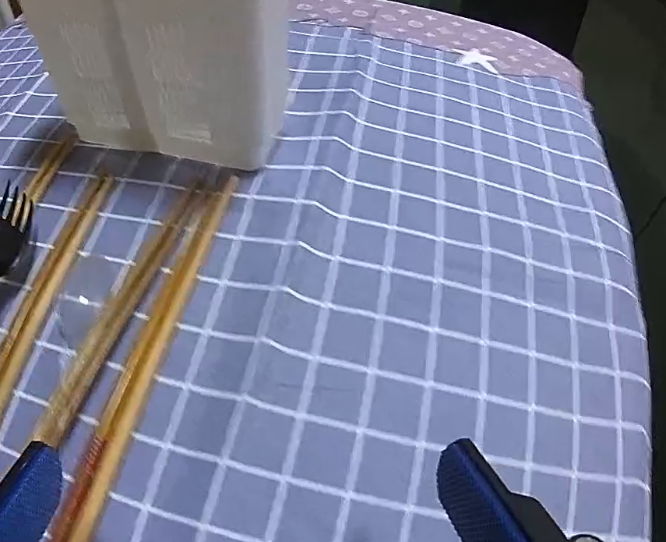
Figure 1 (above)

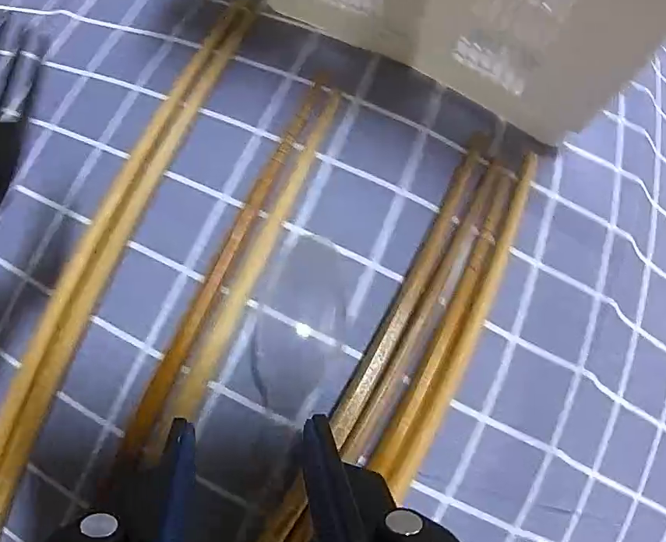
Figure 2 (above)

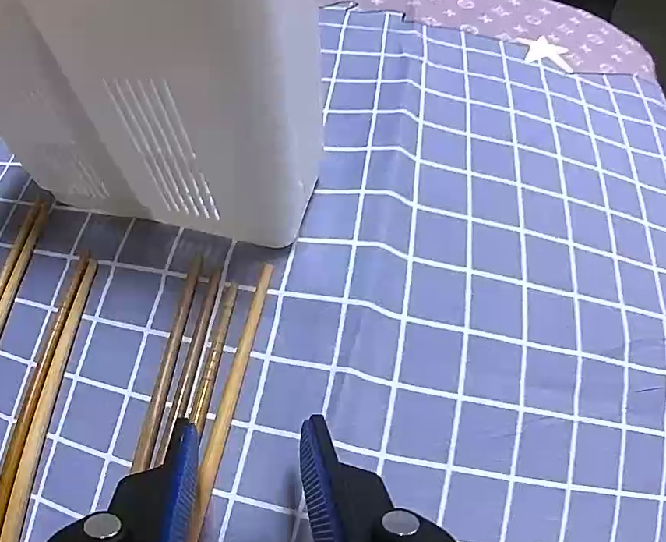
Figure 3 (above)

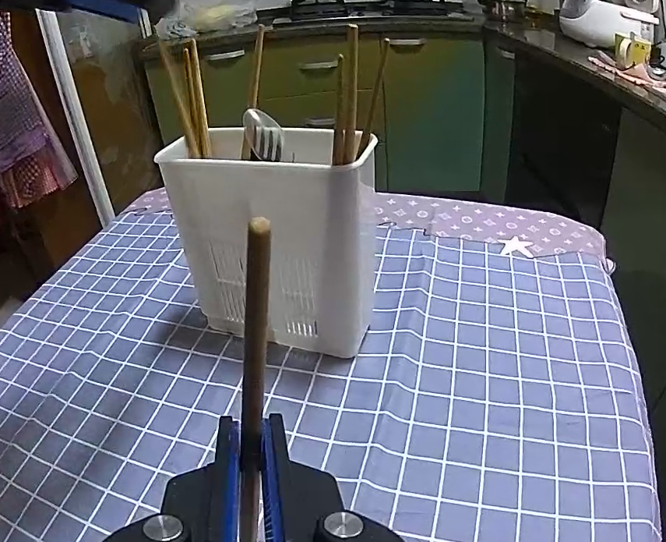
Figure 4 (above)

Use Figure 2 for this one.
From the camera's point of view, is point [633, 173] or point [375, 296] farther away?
point [633, 173]
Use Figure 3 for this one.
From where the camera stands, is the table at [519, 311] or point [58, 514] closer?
point [58, 514]
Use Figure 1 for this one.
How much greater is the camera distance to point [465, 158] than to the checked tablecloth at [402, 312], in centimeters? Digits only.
7.0
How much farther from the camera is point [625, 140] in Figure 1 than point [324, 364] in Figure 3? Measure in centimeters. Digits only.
55.8
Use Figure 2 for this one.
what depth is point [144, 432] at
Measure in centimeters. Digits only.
14.5
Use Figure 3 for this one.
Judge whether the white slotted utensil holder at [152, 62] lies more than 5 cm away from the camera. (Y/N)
Y
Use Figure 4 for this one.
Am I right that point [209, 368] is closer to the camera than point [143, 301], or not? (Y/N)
Y
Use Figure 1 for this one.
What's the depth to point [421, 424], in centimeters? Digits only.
20.9
